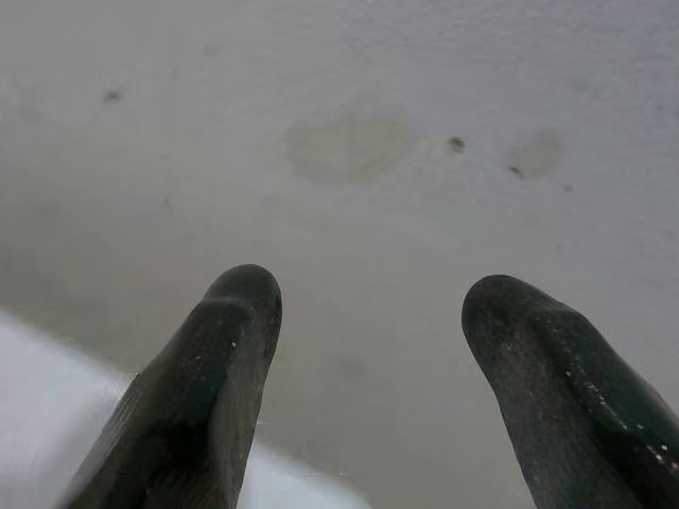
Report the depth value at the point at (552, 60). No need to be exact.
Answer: Around 22cm.
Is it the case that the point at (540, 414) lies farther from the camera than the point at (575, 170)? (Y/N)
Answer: N.
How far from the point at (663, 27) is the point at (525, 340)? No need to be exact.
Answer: Around 21cm.
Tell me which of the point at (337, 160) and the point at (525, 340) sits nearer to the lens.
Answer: The point at (525, 340).
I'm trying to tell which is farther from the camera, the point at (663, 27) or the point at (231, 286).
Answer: The point at (663, 27).
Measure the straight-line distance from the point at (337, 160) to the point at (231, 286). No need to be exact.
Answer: Around 21cm.
